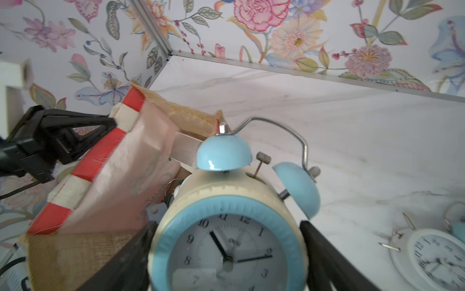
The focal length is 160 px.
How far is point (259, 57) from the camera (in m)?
0.55
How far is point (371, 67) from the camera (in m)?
0.42
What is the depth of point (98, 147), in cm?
25.9
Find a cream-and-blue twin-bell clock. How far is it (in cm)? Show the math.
Location: (228, 241)
Opposite edges: (170, 204), (320, 204)
Apparent size = 320 - 170 = 150 px
Physical size ~ 8.0 cm
Distance = focal length * physical size / apparent size = 160 * 8.0 / 150 = 8.5 cm
